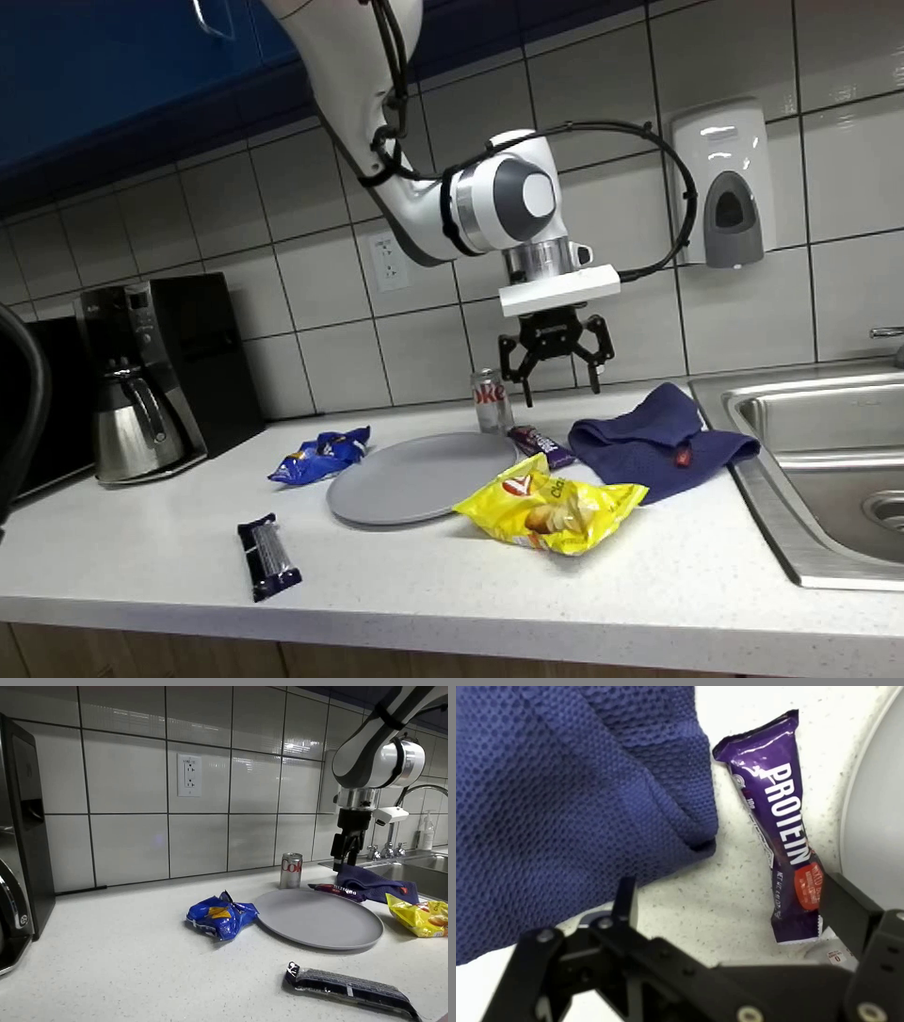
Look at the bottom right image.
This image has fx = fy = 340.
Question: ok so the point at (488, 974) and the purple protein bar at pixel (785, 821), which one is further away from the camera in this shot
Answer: The point at (488, 974), it's more distant.

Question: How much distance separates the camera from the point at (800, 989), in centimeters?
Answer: 8.6 centimeters from the camera.

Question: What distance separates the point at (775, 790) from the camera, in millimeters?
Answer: Its depth is about 190 millimeters.

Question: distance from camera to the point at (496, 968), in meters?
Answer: 0.268 meters, roughly.

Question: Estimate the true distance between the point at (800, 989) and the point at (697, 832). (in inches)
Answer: Around 4.5 inches.

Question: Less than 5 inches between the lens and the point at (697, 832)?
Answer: Nope

